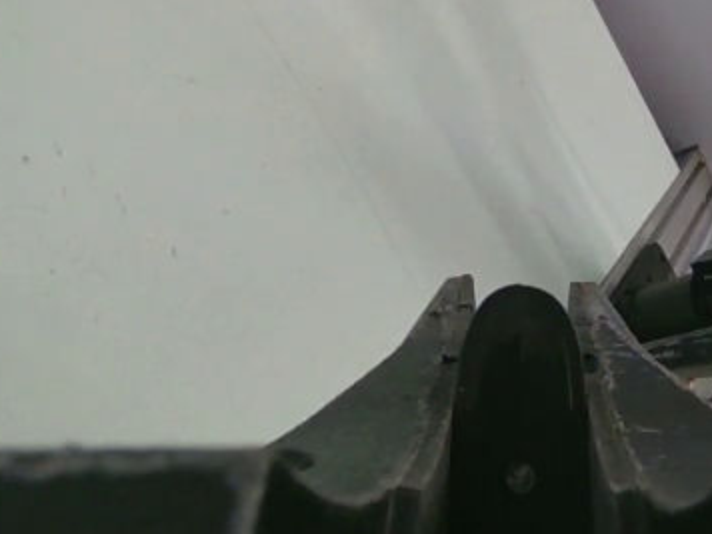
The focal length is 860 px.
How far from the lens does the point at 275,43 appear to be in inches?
18.06

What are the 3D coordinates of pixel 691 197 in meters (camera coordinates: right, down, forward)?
(0.325, -0.066, 0.794)

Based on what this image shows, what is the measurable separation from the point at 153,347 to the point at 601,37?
56.1cm

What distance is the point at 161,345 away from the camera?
0.36 m

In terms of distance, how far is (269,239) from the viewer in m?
0.42

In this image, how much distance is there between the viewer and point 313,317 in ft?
1.39

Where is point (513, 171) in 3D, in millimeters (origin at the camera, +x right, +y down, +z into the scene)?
(109, -66, 589)

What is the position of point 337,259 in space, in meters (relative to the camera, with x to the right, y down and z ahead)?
(-0.007, -0.005, 0.446)

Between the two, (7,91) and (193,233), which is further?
(193,233)

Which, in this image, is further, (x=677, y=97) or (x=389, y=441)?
(x=677, y=97)

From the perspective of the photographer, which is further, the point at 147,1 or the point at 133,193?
the point at 147,1

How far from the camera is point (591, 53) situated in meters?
0.74

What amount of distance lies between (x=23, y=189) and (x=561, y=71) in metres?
0.46

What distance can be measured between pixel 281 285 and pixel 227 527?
0.38 metres

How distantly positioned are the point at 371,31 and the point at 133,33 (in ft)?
0.55

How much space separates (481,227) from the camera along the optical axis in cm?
54.3

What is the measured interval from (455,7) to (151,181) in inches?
11.87

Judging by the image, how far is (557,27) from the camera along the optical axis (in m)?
0.71

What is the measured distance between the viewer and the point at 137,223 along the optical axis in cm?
37.3

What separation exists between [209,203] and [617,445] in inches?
13.28

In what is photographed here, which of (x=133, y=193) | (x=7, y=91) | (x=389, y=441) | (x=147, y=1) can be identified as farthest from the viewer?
(x=147, y=1)

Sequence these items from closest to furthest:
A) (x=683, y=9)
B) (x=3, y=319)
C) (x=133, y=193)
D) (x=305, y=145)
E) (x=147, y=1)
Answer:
(x=3, y=319) → (x=133, y=193) → (x=147, y=1) → (x=305, y=145) → (x=683, y=9)

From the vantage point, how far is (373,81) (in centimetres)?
50.7
